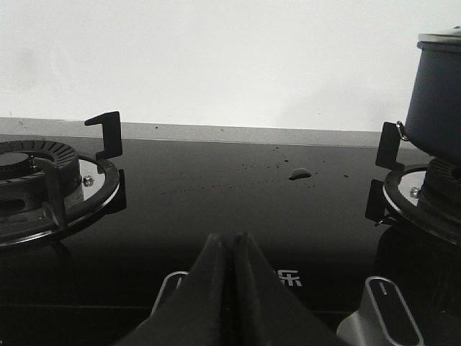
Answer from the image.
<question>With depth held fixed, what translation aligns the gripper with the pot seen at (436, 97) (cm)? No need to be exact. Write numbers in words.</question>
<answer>sixteen centimetres to the right, then two centimetres up</answer>
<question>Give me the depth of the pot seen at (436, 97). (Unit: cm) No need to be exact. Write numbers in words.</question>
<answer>twenty-eight centimetres</answer>
